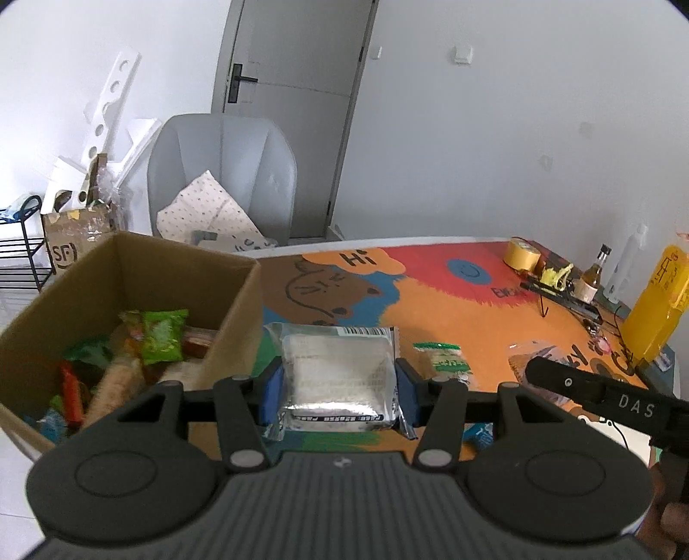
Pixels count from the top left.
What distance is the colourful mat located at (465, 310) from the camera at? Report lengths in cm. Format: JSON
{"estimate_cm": 44.8}
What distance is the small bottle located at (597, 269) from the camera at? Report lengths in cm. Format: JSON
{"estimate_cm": 52.8}
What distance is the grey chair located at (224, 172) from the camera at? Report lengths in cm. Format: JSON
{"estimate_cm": 91.4}
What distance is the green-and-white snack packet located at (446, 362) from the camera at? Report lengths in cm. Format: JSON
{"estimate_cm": 31.1}
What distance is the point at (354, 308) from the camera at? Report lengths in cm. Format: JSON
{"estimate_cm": 40.0}
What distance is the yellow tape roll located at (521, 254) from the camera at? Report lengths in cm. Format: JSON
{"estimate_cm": 61.1}
